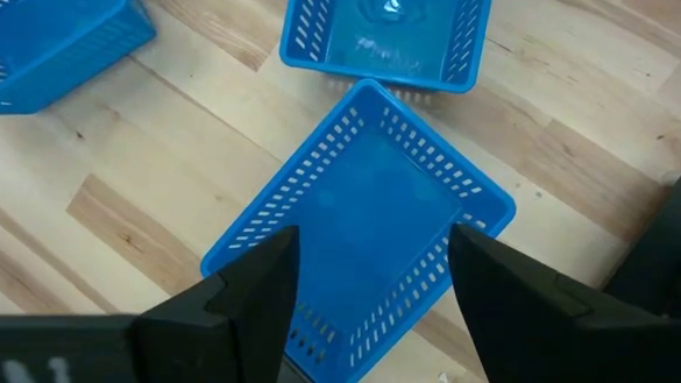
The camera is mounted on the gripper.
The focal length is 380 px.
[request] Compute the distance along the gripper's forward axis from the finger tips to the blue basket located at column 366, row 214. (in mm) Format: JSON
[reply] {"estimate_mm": 148}
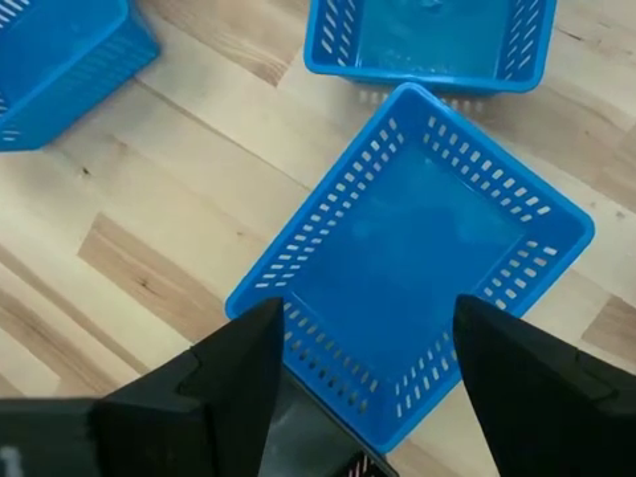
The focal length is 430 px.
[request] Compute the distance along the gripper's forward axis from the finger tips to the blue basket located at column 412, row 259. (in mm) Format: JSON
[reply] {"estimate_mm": 148}
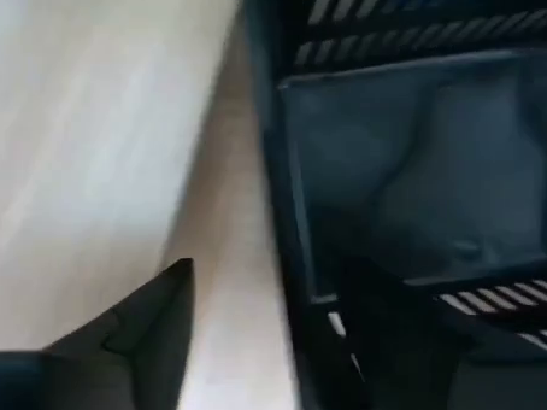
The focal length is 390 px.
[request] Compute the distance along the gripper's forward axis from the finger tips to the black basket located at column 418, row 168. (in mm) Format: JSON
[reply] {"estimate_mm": 31}
